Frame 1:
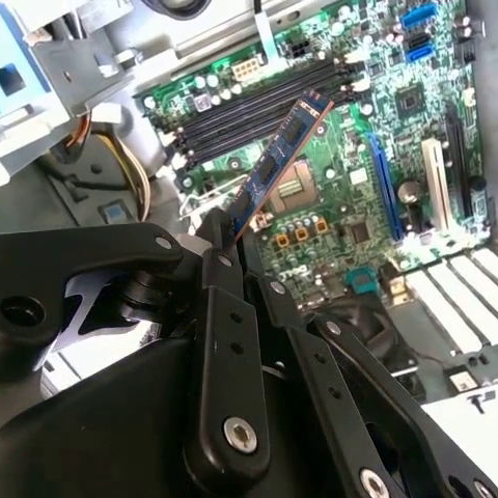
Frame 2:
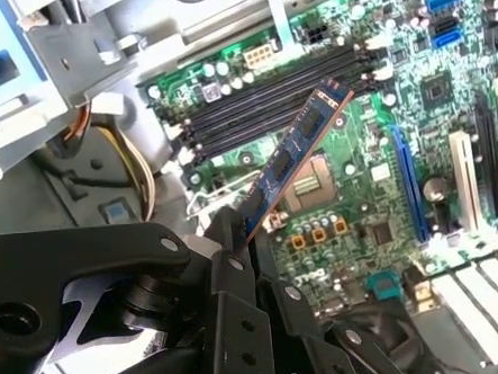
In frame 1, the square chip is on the right.
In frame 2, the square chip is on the right.
